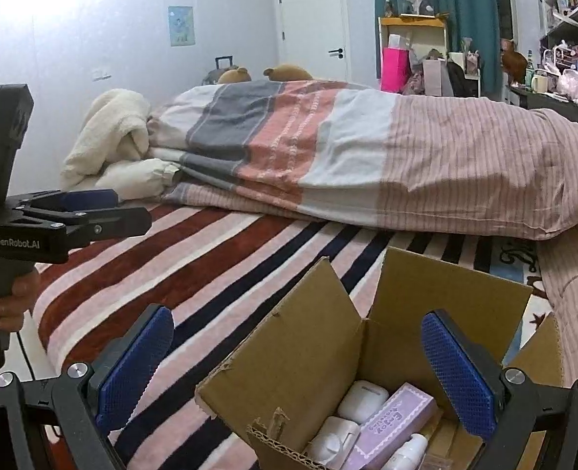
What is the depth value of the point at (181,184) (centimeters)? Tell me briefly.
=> Measured from the camera, the point at (181,184) is 75.1 cm away.
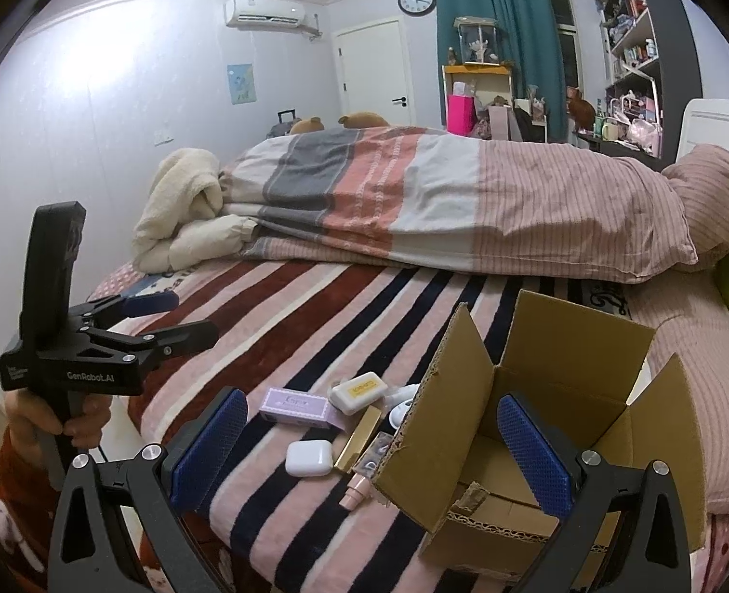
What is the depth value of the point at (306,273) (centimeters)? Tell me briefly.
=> Measured from the camera, the point at (306,273) is 63.7 cm away.
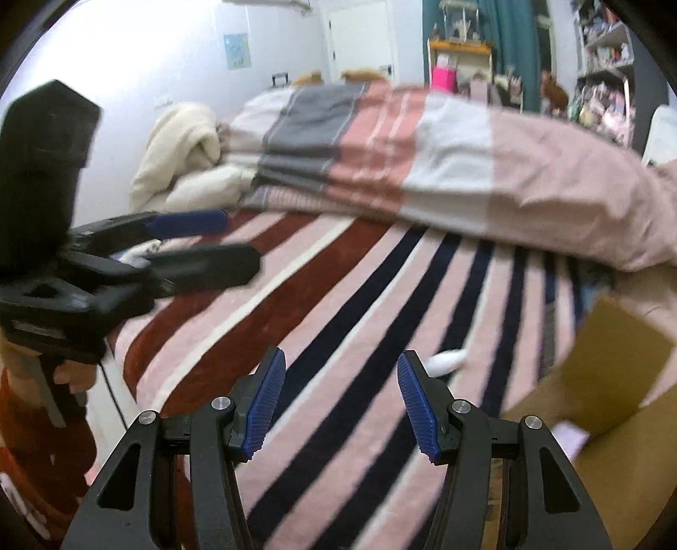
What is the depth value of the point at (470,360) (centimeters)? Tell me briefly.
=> Measured from the camera, the point at (470,360) is 27.9 cm away.
